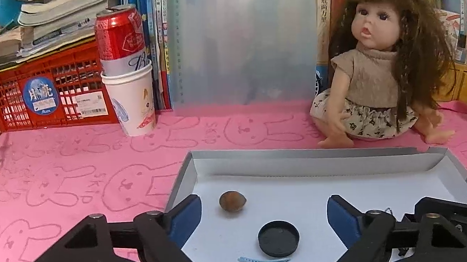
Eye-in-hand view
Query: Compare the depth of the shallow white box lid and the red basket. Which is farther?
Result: the red basket
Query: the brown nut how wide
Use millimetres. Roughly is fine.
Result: approximately 22mm
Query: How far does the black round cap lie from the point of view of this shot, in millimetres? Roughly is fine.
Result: approximately 203mm
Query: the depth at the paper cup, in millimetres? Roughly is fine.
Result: approximately 323mm
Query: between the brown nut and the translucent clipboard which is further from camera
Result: the translucent clipboard
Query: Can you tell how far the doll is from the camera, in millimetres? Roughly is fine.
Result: approximately 315mm
